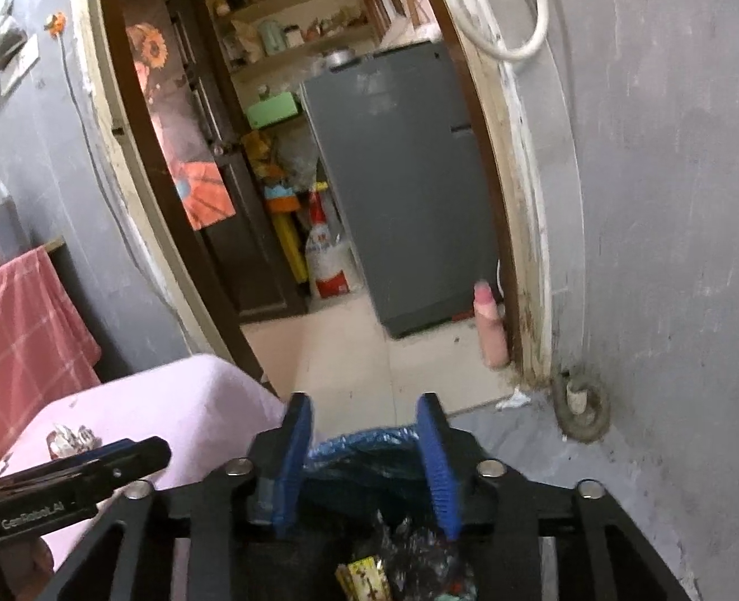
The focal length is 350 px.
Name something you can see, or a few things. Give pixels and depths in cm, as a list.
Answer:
- black bag (418, 555): 33.2 cm
- yellow box (371, 600): 29.6 cm

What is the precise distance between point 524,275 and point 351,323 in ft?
2.603

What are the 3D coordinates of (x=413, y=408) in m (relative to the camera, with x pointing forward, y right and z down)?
(0.853, 0.114, 0.278)

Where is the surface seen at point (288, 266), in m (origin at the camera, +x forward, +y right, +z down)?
(1.501, -0.358, -0.155)

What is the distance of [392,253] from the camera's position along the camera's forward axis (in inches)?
39.28

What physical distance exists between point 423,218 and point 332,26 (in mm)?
1346

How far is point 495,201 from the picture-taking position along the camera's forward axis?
66.9 cm

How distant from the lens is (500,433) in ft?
2.268

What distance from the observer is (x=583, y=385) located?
25.81 inches

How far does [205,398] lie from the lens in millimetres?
283

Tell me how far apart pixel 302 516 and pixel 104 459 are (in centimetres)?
27.3

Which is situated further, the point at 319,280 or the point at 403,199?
the point at 319,280

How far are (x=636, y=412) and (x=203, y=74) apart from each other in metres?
1.775

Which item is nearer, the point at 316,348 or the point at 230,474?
the point at 230,474

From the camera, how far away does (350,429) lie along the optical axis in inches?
33.59

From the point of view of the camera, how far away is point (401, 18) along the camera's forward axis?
116.3 cm

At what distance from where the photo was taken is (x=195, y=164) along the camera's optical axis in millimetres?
1245
